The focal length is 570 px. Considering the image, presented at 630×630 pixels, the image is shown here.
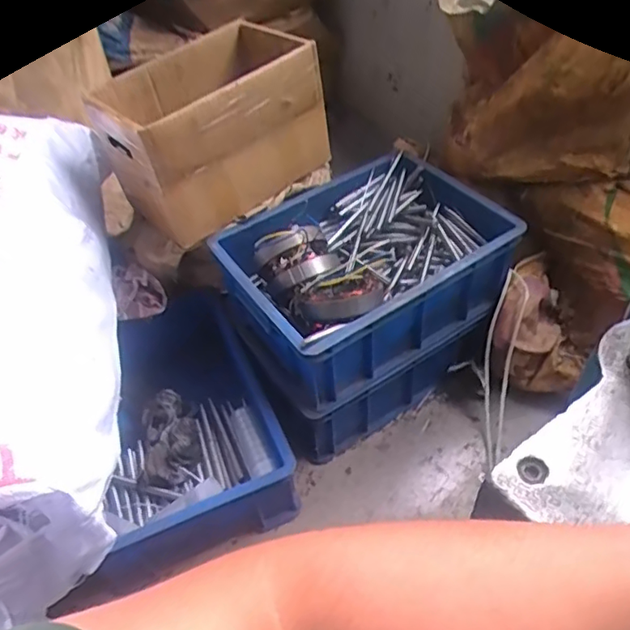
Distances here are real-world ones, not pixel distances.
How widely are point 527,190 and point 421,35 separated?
2.070 feet

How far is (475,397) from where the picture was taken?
99.1 cm

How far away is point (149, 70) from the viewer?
36.41 inches

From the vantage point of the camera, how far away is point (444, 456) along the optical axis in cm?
93.8

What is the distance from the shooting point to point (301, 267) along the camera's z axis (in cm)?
84.2

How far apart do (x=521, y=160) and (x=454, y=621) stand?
898 millimetres

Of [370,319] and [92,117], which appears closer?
[370,319]

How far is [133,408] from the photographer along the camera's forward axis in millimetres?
1058

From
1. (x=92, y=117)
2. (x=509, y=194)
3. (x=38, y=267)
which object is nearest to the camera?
(x=38, y=267)

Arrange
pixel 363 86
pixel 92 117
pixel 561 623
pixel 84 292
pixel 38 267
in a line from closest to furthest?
pixel 561 623 < pixel 38 267 < pixel 84 292 < pixel 92 117 < pixel 363 86

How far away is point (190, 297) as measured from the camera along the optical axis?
98.9 centimetres

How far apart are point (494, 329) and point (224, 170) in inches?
19.75

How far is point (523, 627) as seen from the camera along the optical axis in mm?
241

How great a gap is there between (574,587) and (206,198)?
74.8 cm

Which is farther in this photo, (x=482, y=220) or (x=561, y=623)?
(x=482, y=220)

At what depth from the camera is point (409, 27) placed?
1.398 metres

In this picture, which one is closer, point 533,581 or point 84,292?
point 533,581

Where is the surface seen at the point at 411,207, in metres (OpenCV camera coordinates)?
(0.168, -0.186, 0.991)

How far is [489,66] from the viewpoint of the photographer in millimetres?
1044

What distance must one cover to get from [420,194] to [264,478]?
21.78 inches

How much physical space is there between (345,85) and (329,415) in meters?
1.082

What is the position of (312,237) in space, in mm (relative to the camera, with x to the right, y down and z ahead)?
(-4, -114, 840)

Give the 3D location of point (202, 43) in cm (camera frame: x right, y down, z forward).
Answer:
(-19.1, -45.9, 96.4)
